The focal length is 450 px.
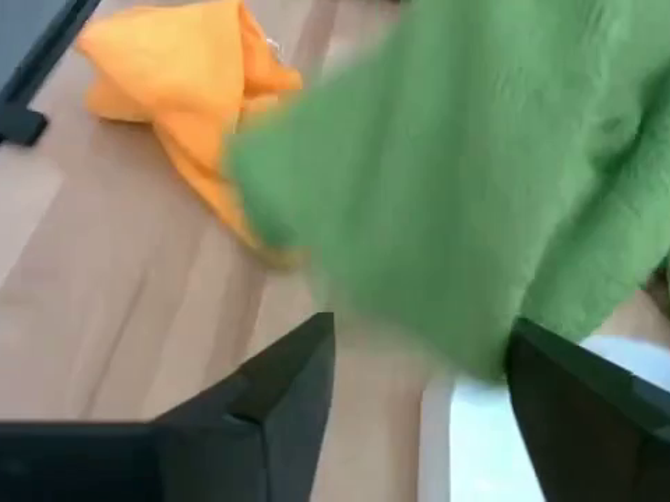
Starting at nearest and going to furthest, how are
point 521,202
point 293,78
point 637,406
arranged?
point 637,406 → point 521,202 → point 293,78

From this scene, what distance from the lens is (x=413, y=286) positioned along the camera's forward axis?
0.369 feet

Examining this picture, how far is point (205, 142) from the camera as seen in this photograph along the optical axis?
297 millimetres

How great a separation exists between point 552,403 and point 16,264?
29.7 cm

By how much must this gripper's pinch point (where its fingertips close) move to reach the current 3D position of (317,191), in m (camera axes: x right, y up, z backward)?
(-0.026, 0.035, -0.015)

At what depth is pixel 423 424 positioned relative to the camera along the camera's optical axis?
0.266 metres

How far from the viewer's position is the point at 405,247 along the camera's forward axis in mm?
112

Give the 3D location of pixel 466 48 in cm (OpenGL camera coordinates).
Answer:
(2.9, 4.5, -9.8)

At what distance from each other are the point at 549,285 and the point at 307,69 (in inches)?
12.92

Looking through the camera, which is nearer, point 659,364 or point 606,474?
point 606,474

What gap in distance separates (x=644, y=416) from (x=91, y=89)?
35.8cm

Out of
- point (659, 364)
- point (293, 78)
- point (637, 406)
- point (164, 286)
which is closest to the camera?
point (637, 406)

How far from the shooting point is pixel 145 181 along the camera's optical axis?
1.030ft

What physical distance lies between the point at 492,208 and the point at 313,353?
0.166ft

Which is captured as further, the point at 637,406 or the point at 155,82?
the point at 155,82

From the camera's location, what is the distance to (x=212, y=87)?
11.78 inches

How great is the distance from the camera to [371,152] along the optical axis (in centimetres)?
11.5

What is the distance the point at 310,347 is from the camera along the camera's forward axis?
0.084 metres

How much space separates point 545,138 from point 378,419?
21.5cm

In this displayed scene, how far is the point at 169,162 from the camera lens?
12.74 inches

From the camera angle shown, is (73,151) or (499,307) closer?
(499,307)

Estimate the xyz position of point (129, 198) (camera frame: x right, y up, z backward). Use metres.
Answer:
(-0.132, 0.034, -0.307)

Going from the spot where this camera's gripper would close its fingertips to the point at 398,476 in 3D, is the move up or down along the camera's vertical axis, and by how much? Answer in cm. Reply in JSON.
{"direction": "down", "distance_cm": 11.0}

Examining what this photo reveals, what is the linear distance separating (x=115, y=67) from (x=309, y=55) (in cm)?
16.1

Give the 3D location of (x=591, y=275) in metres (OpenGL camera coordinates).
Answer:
(0.065, -0.006, -0.109)

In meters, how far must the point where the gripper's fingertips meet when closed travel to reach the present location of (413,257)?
0.018

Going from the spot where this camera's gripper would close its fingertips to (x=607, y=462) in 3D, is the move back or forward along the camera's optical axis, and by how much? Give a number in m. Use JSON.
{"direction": "back", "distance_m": 0.045}
